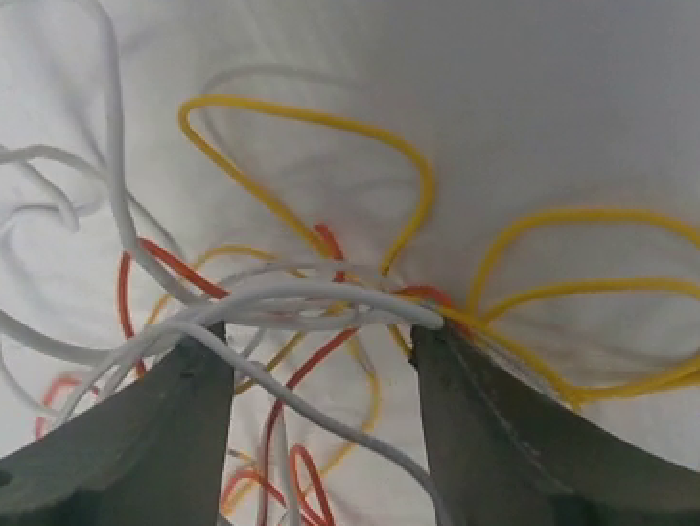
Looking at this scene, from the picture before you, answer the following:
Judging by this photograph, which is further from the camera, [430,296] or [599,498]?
[430,296]

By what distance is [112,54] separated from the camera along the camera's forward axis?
6.00 inches

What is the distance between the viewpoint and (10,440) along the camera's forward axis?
10.41 inches

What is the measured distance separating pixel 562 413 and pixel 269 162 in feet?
0.264

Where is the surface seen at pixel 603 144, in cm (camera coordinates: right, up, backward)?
(4.1, 1.9, -12.1)

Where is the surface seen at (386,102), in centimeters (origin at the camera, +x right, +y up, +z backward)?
(0.6, 2.9, -13.3)

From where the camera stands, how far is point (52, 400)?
237 mm

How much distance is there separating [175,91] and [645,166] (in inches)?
3.55

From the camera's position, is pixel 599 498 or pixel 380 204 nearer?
pixel 599 498

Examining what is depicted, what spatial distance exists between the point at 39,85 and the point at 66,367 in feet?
0.308

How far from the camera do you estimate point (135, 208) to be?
0.570 feet

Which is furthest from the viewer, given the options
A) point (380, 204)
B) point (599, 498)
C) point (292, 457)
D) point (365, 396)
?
point (292, 457)

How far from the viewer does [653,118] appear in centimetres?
11.5

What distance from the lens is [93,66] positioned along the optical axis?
0.156 m

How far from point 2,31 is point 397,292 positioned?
0.104m

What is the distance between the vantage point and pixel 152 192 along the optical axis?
0.169m

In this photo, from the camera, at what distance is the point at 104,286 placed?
19.4cm

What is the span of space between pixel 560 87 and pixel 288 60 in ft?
0.160

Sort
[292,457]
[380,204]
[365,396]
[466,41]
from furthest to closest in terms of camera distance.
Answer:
[292,457], [365,396], [380,204], [466,41]

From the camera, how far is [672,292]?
129 millimetres

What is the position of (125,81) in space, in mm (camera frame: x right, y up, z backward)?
(-47, 38, -155)

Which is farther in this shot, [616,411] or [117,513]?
[616,411]

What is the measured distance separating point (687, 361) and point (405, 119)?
0.218 ft
